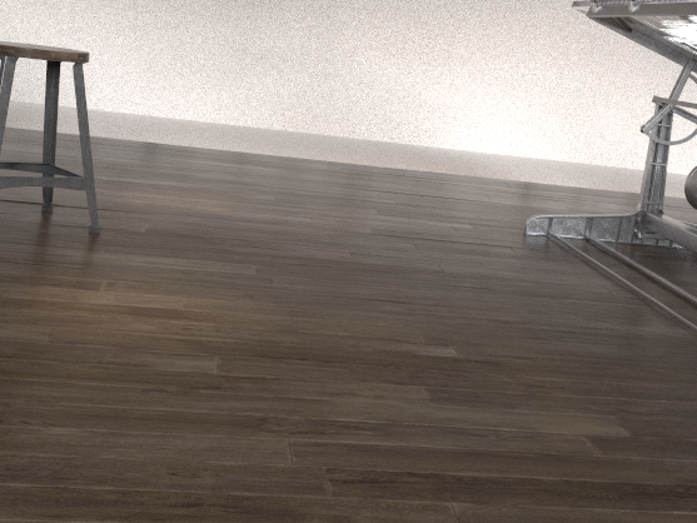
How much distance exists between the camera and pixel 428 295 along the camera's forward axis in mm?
2995

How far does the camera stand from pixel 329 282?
9.95 feet

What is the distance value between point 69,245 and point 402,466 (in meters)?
1.62

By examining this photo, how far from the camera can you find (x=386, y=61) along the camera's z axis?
7314 mm

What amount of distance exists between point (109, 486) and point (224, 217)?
7.40 feet

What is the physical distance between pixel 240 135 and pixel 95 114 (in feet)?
3.09

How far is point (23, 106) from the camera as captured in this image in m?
6.81

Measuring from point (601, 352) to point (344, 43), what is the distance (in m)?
4.97

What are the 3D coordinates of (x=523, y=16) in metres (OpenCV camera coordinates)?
(1.18, -1.66, 7.34)

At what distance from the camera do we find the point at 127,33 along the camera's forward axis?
7103 mm

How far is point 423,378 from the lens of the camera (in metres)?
2.27

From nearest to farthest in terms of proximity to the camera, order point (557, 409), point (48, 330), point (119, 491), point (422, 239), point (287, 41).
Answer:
1. point (119, 491)
2. point (557, 409)
3. point (48, 330)
4. point (422, 239)
5. point (287, 41)

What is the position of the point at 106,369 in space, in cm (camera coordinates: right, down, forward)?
(-44, 19, 212)

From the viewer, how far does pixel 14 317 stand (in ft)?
7.81

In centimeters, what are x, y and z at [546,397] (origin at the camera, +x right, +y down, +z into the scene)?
(40, 27, 223)

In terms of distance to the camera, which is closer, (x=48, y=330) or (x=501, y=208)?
(x=48, y=330)

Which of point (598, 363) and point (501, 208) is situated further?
point (501, 208)

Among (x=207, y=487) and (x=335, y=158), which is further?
(x=335, y=158)

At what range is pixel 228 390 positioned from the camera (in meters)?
2.07

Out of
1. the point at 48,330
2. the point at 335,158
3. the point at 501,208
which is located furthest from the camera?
the point at 335,158

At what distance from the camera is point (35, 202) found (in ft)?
12.1

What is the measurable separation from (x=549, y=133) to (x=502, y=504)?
20.0 feet

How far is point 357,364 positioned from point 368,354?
0.27ft
